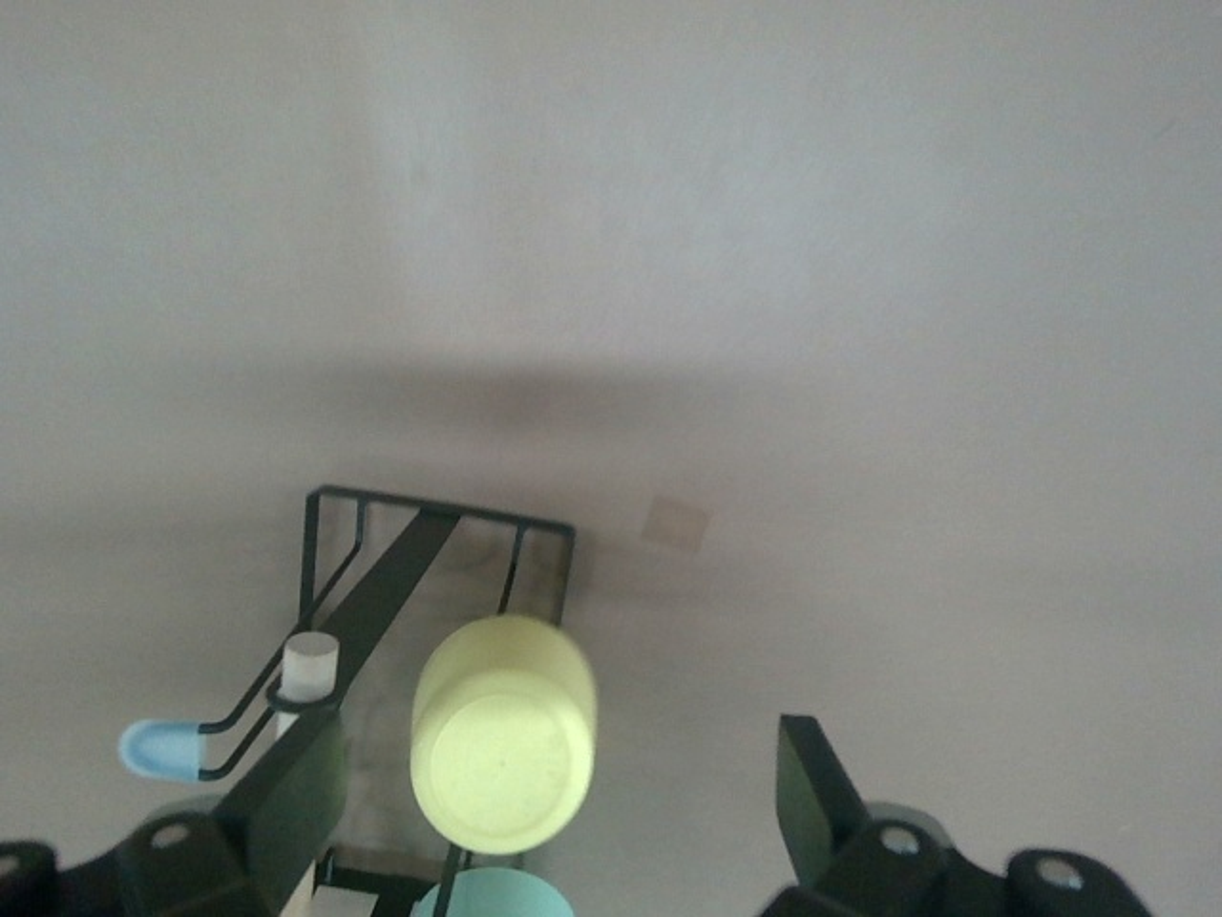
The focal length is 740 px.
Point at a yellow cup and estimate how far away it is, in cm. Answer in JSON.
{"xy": [503, 734], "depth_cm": 22.5}
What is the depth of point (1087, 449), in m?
0.35
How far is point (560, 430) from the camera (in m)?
0.36
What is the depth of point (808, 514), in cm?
36.4
